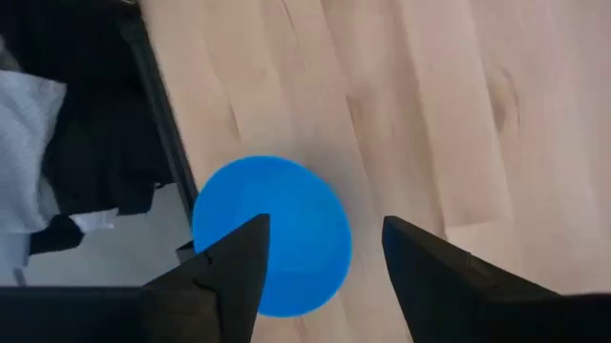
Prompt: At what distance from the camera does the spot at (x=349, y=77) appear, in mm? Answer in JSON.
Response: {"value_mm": 230}

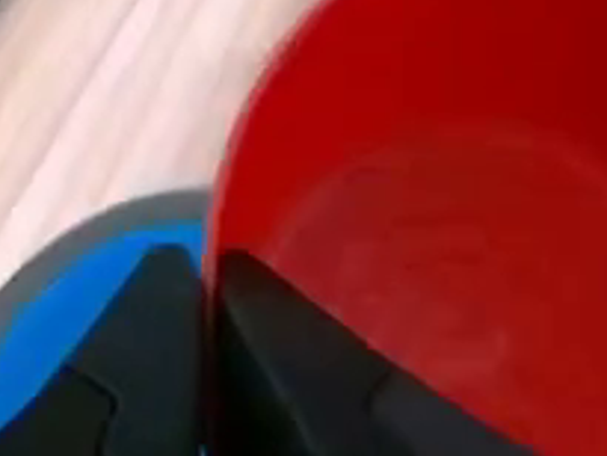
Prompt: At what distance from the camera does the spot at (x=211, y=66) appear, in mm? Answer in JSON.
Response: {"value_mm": 485}

